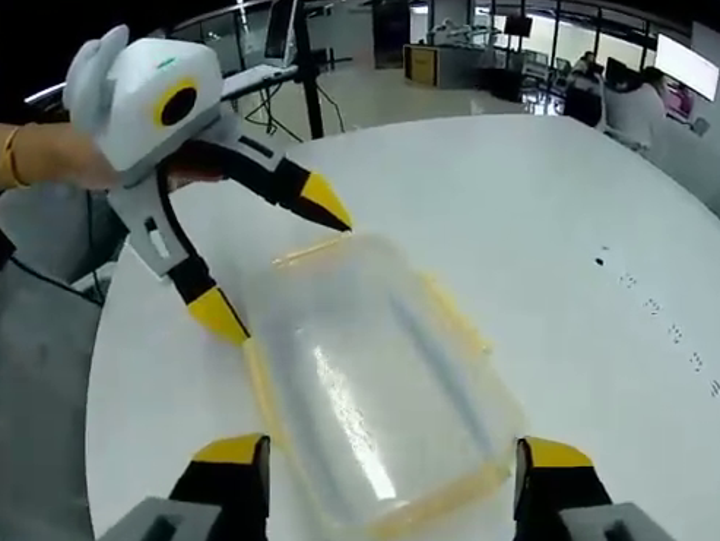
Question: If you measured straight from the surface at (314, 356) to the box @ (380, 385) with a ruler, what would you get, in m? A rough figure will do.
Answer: That's roughly 0.06 metres.

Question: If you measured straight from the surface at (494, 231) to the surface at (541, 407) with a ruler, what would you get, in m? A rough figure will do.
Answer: That's roughly 0.20 metres.

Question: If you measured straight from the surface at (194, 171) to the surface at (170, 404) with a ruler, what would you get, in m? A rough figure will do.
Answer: That's roughly 0.18 metres.

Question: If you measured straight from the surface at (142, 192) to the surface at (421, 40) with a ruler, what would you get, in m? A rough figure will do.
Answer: That's roughly 6.22 metres.

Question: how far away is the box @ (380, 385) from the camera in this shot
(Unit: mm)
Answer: I'd estimate 207 millimetres.

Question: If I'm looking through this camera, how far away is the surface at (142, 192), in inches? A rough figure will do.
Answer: Roughly 6 inches from the viewpoint.

